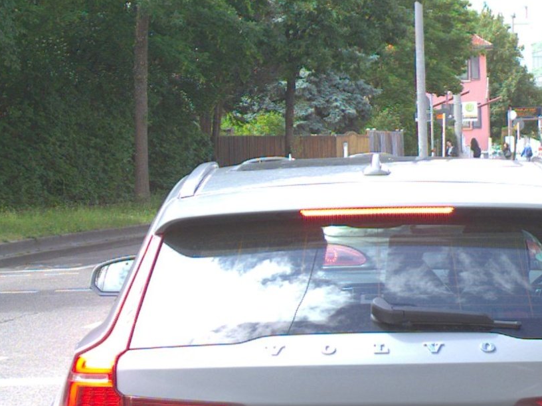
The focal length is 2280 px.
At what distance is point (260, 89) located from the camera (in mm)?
68524

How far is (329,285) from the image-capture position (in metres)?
6.43

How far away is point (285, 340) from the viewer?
605cm

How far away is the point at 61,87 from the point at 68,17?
4.51 metres

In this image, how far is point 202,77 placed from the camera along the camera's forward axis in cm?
5984

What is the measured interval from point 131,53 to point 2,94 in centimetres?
643

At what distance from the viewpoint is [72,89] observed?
53.8 meters

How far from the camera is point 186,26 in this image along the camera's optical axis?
175ft

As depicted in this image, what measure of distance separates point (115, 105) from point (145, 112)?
1.14 meters

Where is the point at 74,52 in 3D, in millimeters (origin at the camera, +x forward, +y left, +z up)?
(53724, 4619, 3535)

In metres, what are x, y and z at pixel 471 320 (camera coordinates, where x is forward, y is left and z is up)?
(7.17, -0.63, -0.37)

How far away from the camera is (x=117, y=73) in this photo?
5688 centimetres

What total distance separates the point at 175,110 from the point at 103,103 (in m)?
4.40

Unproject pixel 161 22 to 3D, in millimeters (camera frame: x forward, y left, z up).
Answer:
(49405, 2367, 3894)

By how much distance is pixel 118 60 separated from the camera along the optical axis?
187 ft

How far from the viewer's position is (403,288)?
7037 millimetres
